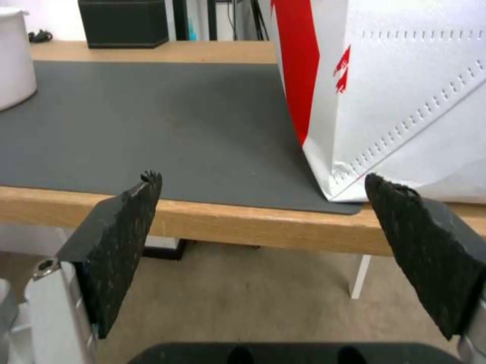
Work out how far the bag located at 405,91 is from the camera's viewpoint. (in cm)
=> The depth is 18.2 cm.
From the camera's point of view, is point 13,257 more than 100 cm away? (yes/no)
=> yes
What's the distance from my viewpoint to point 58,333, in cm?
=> The depth is 6.1 cm.
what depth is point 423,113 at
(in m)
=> Roughly 0.185 m.
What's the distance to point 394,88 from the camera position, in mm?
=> Depth: 182 mm.
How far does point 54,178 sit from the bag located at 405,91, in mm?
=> roughly 342 mm
